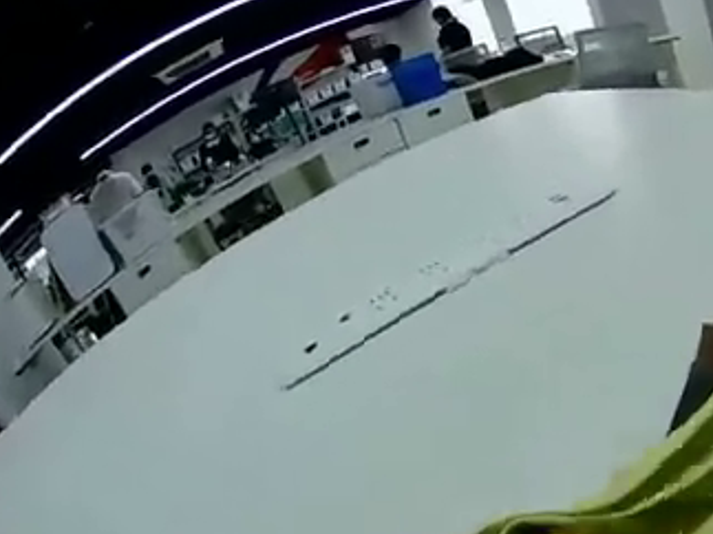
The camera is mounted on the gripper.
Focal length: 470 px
the long thin pale strip @ (449, 283) camera distance: 0.31 meters
depth at the white table @ (206, 471): 0.25 meters
distance the spot at (162, 482) to the white table @ (206, 471): 0.05 meters
